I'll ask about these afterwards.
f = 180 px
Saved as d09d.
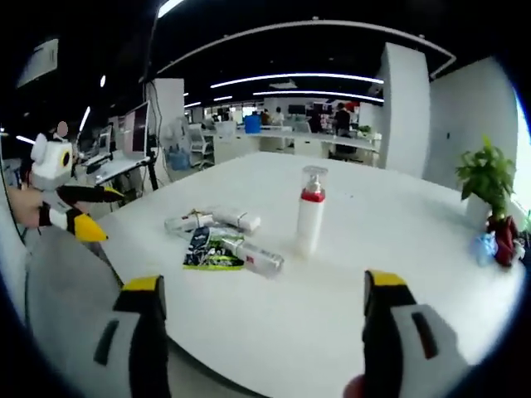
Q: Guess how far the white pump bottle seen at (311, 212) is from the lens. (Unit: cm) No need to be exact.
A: 27 cm
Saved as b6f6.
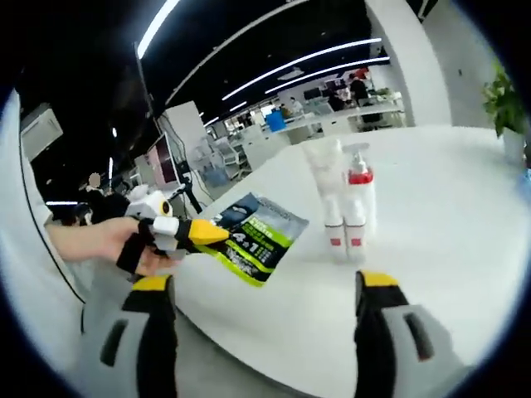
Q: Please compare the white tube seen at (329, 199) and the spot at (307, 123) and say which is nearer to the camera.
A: the white tube seen at (329, 199)
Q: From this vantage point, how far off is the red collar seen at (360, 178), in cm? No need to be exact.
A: 21 cm
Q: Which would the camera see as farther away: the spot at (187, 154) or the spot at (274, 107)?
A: the spot at (274, 107)
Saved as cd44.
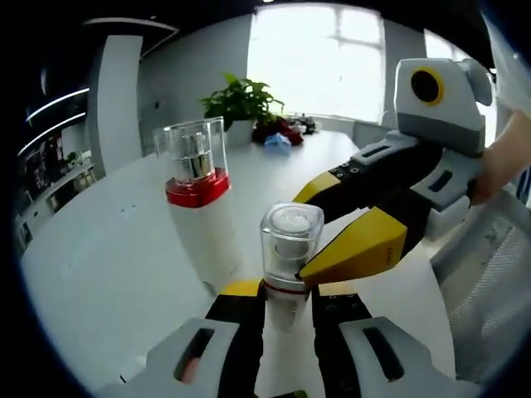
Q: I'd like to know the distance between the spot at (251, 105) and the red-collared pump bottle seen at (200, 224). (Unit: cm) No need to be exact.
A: 73 cm
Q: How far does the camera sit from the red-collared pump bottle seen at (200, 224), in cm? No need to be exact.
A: 10 cm
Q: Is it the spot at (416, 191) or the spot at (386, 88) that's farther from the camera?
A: the spot at (386, 88)
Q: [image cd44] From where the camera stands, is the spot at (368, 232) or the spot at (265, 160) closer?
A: the spot at (368, 232)
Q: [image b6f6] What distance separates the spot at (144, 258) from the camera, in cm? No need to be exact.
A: 20 cm
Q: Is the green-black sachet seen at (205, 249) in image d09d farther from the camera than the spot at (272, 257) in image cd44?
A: yes
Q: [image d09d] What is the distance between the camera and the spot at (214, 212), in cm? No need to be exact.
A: 43 cm
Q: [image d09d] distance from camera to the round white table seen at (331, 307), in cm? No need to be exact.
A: 21 cm
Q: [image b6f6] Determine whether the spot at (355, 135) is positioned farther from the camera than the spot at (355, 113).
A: no
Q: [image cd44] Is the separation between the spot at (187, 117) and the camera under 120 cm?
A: no
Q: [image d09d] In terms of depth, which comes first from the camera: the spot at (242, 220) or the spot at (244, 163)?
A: the spot at (242, 220)
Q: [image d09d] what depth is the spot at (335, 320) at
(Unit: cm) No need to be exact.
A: 18 cm
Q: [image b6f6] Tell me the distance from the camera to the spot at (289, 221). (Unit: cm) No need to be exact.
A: 22 cm
